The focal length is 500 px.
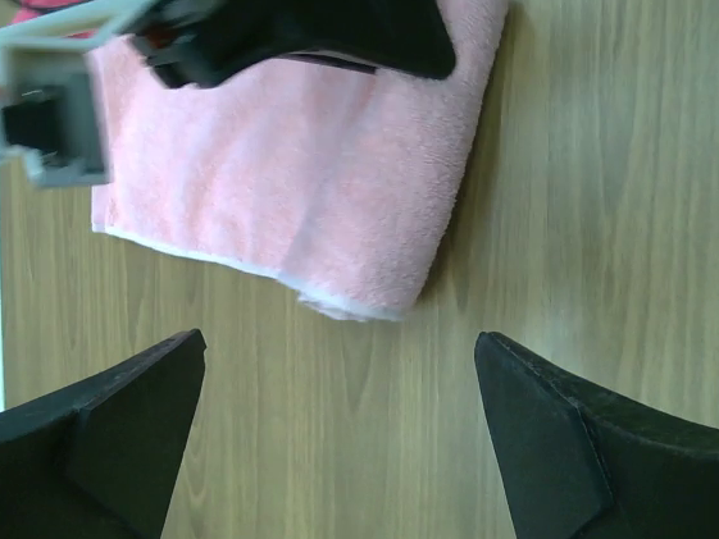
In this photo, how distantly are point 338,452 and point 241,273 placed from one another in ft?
0.46

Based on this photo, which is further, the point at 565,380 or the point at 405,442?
the point at 405,442

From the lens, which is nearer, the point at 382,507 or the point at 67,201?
the point at 382,507

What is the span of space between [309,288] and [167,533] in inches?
12.14

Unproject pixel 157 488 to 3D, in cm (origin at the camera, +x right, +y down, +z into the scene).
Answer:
(-4.8, 5.1, 11.5)

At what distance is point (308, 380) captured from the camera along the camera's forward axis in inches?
12.84

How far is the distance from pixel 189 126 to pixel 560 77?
258mm

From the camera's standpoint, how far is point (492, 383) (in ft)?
0.44

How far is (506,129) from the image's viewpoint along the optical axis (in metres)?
0.26

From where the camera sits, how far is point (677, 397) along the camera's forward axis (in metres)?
0.22

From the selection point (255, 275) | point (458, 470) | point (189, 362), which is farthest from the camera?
point (255, 275)

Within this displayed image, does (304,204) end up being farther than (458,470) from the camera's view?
Yes

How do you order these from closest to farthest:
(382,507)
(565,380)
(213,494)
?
1. (565,380)
2. (382,507)
3. (213,494)

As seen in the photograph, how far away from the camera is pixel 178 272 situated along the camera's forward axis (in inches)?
15.24

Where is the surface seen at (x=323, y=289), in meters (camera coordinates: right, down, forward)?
(-0.016, 0.009, 0.230)

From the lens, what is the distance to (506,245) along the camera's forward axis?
0.26m

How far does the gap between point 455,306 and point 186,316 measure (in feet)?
0.71

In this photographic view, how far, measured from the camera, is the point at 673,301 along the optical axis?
220 mm

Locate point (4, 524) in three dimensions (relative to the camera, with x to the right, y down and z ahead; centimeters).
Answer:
(-4.8, 3.5, 6.6)

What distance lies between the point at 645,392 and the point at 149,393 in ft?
0.70

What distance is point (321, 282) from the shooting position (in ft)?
0.76

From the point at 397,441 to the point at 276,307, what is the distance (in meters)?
0.12

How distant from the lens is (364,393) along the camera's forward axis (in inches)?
11.97
